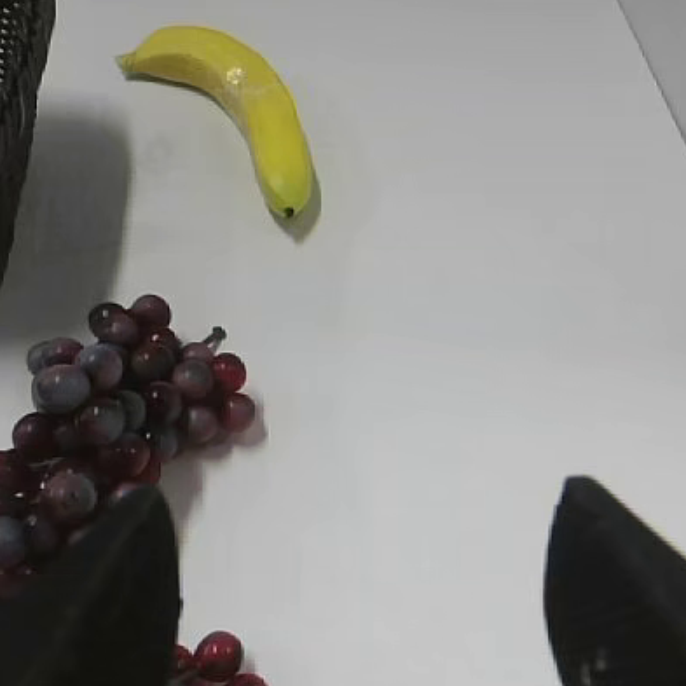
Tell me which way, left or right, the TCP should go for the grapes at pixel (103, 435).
left
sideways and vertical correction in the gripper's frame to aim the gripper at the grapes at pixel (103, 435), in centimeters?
Left 9 centimeters; down 8 centimeters.
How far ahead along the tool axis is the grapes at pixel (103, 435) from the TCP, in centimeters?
Approx. 18 centimeters.
